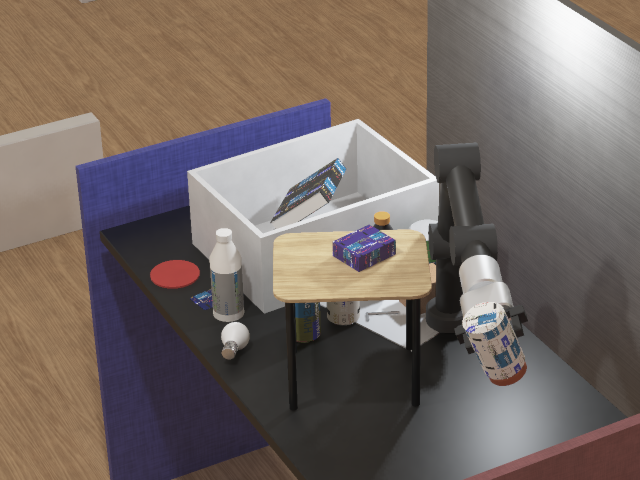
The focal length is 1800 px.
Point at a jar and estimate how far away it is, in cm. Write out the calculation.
Pixel: (495, 343)
Edges: (477, 304), (512, 383)
Size in the image = sqrt((512 - 477)^2 + (383 - 304)^2) = 86 px
True size: about 14.4 cm
Distance from the camera = focal length * true size / size in the image = 1800 * 14.4 / 86 = 301.4 cm
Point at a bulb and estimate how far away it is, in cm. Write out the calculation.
Pixel: (234, 339)
Edges: (223, 348), (245, 326)
Size in the image = sqrt((245 - 223)^2 + (348 - 326)^2) = 31 px
True size: about 6.0 cm
Distance from the camera = focal length * true size / size in the image = 1800 * 6.0 / 31 = 348.4 cm
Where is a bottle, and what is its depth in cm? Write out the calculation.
Pixel: (226, 278)
Edges: (211, 276), (241, 274)
Size in the image = sqrt((241 - 211)^2 + (276 - 274)^2) = 30 px
True size: about 5.6 cm
Distance from the camera = focal length * true size / size in the image = 1800 * 5.6 / 30 = 336.0 cm
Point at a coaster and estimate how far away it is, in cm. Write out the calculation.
Pixel: (174, 274)
Edges: (150, 274), (199, 274)
Size in the image = 199 - 150 = 49 px
True size: about 9.7 cm
Distance from the camera = focal length * true size / size in the image = 1800 * 9.7 / 49 = 356.3 cm
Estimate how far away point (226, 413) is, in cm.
419.5
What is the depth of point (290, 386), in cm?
314.6
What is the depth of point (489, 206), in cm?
385.6
